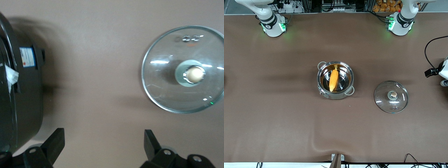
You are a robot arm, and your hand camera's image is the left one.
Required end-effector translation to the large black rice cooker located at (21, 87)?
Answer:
left: 7.7 inches, up: 1.8 inches, forward: 5.6 inches
